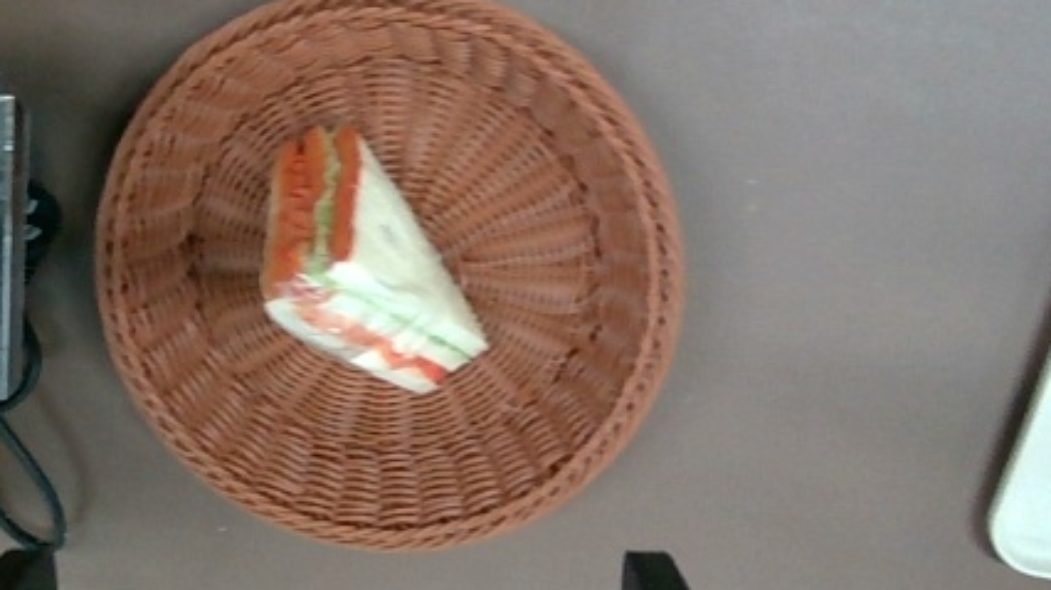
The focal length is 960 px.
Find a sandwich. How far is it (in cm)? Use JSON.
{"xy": [366, 272], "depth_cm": 39.8}
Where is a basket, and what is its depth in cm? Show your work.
Position in the image: (613, 391)
Edges: (97, 266), (682, 266)
Size in the image = 682 - 97 = 585 px
True size: about 29.2 cm
Depth = focal length * true size / size in the image = 960 * 29.2 / 585 = 47.9 cm
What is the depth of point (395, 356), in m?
0.458
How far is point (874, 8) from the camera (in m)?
0.482
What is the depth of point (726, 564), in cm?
56.9
